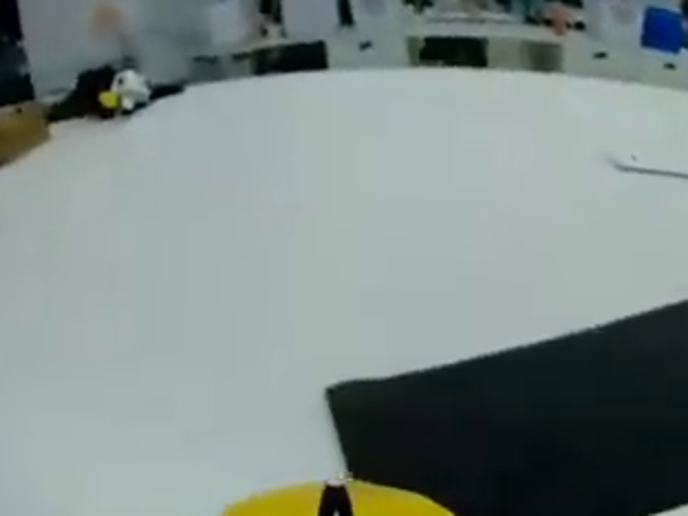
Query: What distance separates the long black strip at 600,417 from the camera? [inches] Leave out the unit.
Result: 6.6
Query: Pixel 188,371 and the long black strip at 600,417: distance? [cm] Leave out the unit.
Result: 19.8
